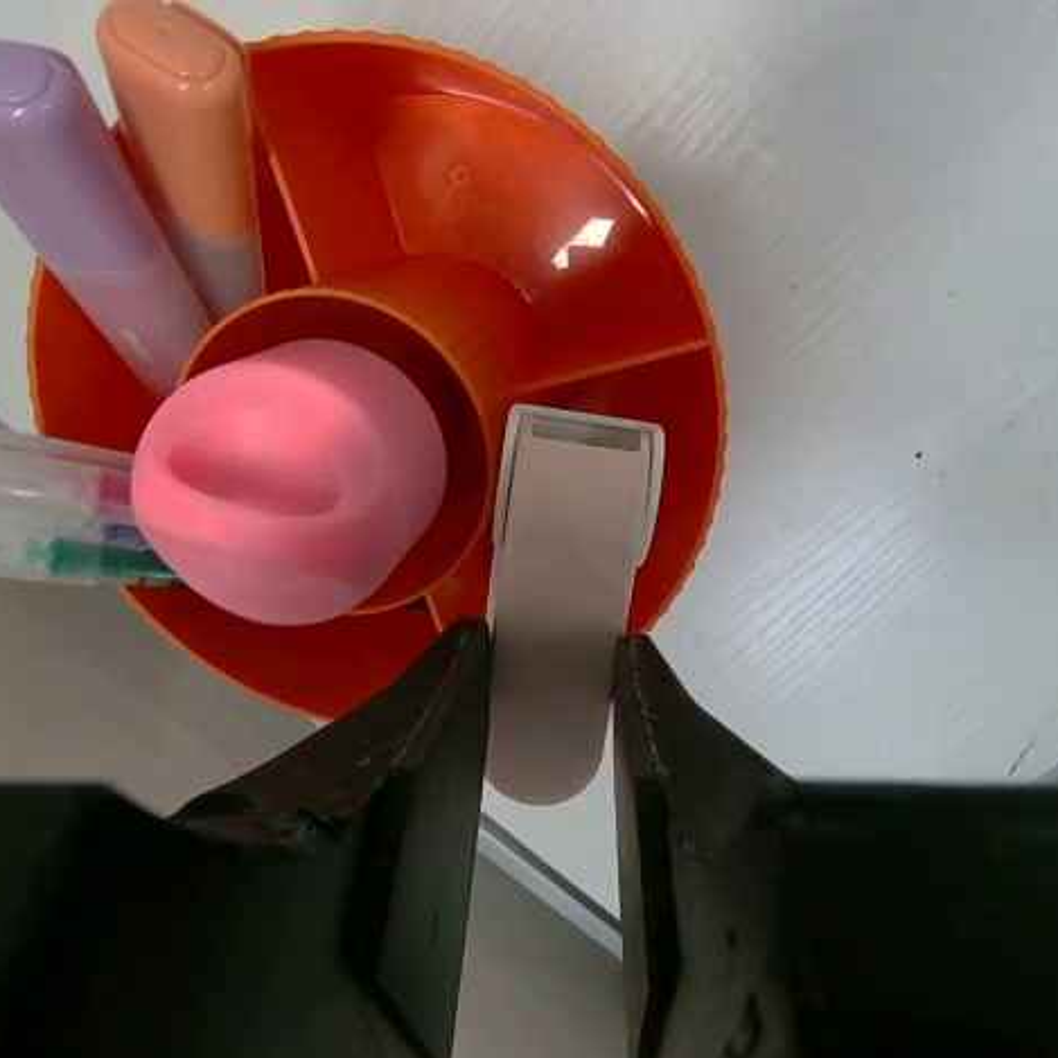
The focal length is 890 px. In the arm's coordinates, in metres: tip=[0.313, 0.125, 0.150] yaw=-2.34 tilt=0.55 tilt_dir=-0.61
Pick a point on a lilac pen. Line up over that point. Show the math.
Lilac pen: at (12, 102)
Going straight down, the gripper lands at: (550, 648)
Gap right in the picture ~ -0.080 m
Gap up in the picture ~ 0.084 m
Picture right, in the arm's axes = (cos(yaw), sin(yaw)) = (cos(-2.34), sin(-2.34)) = (-0.696, -0.718)
Picture up, in the arm's axes = (-sin(yaw), cos(yaw)) = (0.718, -0.696)
Move = gap right * picture right + gap up * picture up = -0.080 * (-0.696, -0.718) + 0.084 * (0.718, -0.696) = (0.116, -0.001) m
Target = tip + move = (0.313, 0.125) + (0.116, -0.001) = (0.429, 0.124) m
Distance to move = sqrt(0.116**2 + (-0.001)**2) = 0.116 m
Lined up already (within 0.02 m)? 0.116 >= 0.02, so no
